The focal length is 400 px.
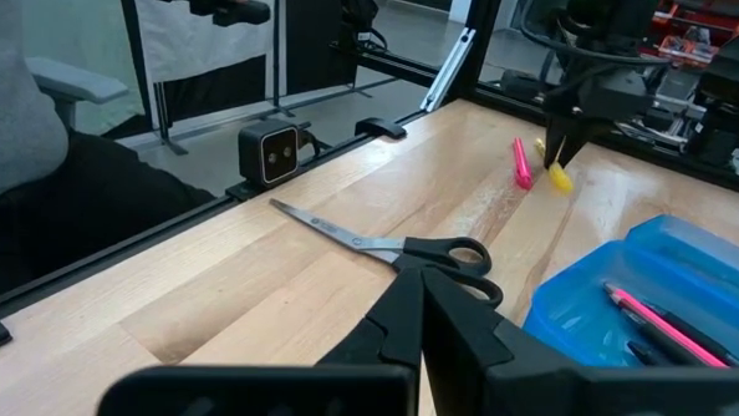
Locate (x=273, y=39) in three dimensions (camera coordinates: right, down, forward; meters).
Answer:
(-0.519, -0.909, 2.198)

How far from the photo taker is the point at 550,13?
1.222 ft

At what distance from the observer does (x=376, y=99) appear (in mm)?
2765

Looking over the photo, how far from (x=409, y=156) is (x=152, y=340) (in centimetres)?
30.8

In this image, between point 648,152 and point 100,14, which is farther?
point 100,14

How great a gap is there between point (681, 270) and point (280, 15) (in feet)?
7.52

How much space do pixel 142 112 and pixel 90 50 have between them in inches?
12.84

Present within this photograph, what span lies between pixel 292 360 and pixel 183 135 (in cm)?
203.0

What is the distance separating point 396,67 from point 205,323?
0.57 m

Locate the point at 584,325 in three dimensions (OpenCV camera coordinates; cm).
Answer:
(14.0, 7.7, 25.9)

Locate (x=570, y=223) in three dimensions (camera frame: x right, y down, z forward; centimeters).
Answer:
(19.0, 1.5, 37.8)

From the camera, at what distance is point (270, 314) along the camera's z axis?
240mm

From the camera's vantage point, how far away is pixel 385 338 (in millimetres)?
66

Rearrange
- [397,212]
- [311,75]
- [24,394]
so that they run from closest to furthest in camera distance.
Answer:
[24,394] < [397,212] < [311,75]

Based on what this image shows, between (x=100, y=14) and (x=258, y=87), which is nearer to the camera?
(x=100, y=14)

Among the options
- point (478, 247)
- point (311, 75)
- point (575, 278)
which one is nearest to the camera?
point (575, 278)

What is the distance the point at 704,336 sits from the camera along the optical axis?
0.25 meters

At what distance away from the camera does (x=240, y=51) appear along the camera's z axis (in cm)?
207.4

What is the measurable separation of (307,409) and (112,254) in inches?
10.93

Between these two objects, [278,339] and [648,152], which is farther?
[648,152]

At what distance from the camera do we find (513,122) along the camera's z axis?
1.927 ft

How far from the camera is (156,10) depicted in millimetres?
1676

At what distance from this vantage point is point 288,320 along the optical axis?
0.24m
